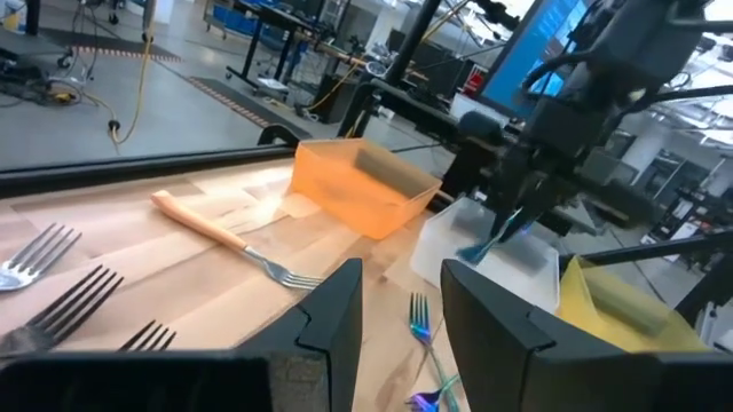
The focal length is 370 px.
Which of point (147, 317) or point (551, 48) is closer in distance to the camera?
point (147, 317)

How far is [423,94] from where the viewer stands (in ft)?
3.91

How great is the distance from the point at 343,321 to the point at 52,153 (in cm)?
239.4

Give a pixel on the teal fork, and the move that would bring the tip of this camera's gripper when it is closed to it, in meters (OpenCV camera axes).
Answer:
(473, 253), offset (0.119, 0.036, 0.351)

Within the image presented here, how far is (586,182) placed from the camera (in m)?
0.32

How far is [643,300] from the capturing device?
628 mm

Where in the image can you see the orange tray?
(364, 184)

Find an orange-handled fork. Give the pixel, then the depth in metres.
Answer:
(223, 236), 0.372 metres

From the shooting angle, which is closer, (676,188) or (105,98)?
(105,98)

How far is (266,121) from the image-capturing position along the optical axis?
147.56 inches

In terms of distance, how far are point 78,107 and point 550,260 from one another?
2.90 m

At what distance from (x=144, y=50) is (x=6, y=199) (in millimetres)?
4648

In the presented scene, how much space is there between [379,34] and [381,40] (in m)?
0.08

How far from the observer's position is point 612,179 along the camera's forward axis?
12.46 inches

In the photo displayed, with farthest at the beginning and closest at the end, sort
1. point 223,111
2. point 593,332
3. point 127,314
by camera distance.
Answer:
point 223,111, point 593,332, point 127,314

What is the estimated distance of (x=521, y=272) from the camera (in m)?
0.62

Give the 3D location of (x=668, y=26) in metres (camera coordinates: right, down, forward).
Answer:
(0.216, -0.132, 0.265)

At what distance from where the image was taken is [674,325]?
0.58 m

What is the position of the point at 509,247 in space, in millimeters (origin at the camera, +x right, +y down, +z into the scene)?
(251, 69, 668)

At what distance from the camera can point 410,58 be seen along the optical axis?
1.19 m
